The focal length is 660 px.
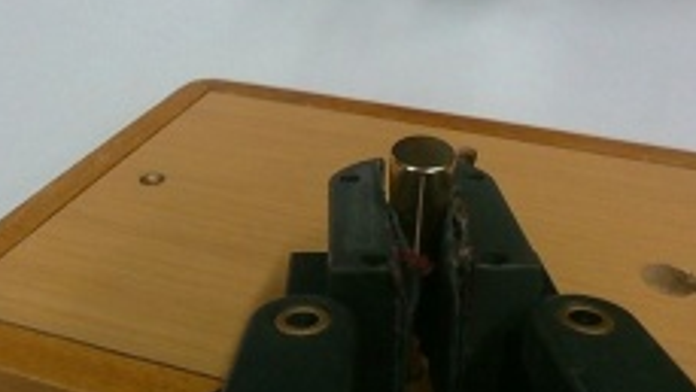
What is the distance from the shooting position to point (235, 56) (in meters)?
0.233

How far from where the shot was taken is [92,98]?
0.737ft

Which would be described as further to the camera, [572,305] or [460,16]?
[460,16]

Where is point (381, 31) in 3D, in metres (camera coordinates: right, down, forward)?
(0.012, -0.059, 0.236)

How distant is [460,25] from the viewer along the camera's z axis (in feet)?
0.774

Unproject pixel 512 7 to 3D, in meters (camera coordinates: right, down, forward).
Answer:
(0.060, -0.069, 0.239)

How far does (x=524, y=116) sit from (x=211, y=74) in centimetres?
10.7

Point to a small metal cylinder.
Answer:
(423, 177)

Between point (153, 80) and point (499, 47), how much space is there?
12.1cm

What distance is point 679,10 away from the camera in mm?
234

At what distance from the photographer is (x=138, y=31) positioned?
0.786ft

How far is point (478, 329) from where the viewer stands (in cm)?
8.0

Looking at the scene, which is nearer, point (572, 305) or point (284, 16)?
point (572, 305)

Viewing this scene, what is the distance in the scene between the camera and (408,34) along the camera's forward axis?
23.5 cm

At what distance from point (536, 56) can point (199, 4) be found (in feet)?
0.409

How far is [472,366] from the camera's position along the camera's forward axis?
0.081m
